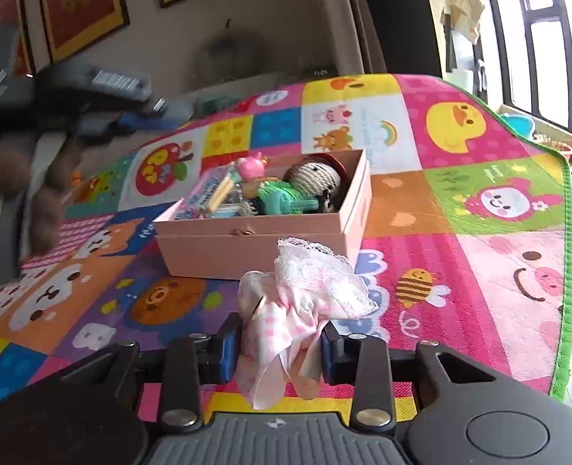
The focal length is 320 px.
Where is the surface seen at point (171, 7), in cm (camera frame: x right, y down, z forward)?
(-56.0, -113.5, 129.5)

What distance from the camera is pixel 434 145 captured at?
508 mm

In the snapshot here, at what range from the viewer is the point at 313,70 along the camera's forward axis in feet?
3.849

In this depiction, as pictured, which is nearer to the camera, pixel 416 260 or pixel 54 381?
pixel 54 381

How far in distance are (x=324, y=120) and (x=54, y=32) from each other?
2.054 m

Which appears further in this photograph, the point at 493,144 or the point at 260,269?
the point at 493,144

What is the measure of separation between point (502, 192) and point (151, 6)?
175.7 cm

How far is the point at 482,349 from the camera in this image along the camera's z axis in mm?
185

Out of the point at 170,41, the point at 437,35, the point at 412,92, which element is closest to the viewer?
the point at 412,92

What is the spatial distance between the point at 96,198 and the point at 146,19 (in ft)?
4.153

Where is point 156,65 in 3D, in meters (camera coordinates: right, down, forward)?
(-0.657, -0.867, 1.445)

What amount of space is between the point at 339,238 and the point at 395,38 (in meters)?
0.977

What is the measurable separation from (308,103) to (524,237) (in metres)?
0.469

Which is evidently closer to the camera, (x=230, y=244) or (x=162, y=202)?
(x=230, y=244)

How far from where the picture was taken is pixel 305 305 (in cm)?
11.6

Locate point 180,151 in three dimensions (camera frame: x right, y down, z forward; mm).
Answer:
(-220, -171, 650)

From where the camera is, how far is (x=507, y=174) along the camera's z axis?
1.310ft

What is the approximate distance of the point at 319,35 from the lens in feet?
4.139

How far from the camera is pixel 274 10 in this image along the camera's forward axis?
123.9 centimetres

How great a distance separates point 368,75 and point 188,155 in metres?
0.423

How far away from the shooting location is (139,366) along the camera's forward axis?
3.10 inches

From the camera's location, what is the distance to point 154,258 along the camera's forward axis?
0.400 m

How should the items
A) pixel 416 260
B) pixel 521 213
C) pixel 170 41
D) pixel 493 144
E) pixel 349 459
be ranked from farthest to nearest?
pixel 170 41 → pixel 493 144 → pixel 521 213 → pixel 416 260 → pixel 349 459
